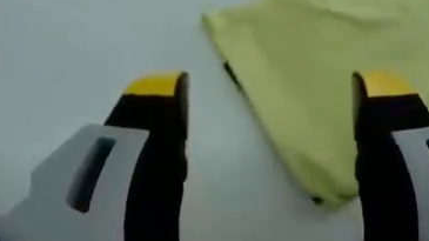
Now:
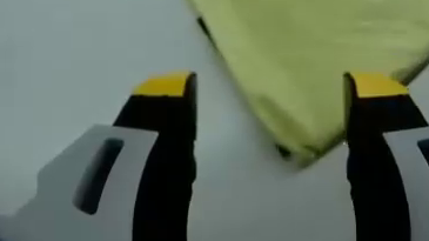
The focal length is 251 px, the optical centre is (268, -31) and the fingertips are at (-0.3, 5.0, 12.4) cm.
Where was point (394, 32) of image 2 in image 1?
[418, 70]
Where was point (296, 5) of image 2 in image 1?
[321, 43]
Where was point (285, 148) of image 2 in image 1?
[316, 196]
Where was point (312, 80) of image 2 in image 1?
[342, 128]
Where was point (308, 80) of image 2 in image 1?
[337, 128]
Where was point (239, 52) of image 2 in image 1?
[268, 100]
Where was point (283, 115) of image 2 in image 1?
[316, 166]
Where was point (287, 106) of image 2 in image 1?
[319, 157]
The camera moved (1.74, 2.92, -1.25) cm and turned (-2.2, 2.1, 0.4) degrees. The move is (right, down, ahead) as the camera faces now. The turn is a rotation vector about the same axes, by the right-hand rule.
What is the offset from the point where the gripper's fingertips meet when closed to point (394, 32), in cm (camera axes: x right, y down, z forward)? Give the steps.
In image 1: (418, 70)
Lens distortion: too large to triangulate
Estimated depth ≈ 21.8 cm
Right of the camera ≈ 12.4 cm
Down from the camera ≈ 6.2 cm
Offset = (right, down, depth) - fingertips = (12.4, 6.2, 21.8) - (-0.3, 5.0, 12.4) = (12.7, 1.2, 9.4) cm
Would the fingertips close on that exact spot? no
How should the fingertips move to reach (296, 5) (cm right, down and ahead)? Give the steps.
In image 1: (321, 43)
Lens distortion: too large to triangulate
Estimated depth ≈ 24.5 cm
Right of the camera = (x - centre x) · depth / focal length = (296 - 268) · 24.5 / 251 = 2.7 cm
Down from the camera = (y - centre y) · depth / focal length = (5 - (-31)) · 24.5 / 251 = 3.5 cm
Offset = (right, down, depth) - fingertips = (2.7, 3.5, 24.5) - (-0.3, 5.0, 12.4) = (3.0, -1.5, 12.1) cm
Would the fingertips close on that exact spot? no
